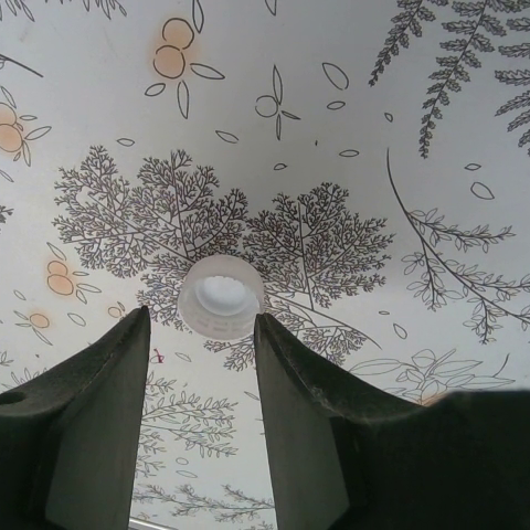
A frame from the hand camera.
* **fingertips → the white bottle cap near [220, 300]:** 0.6in
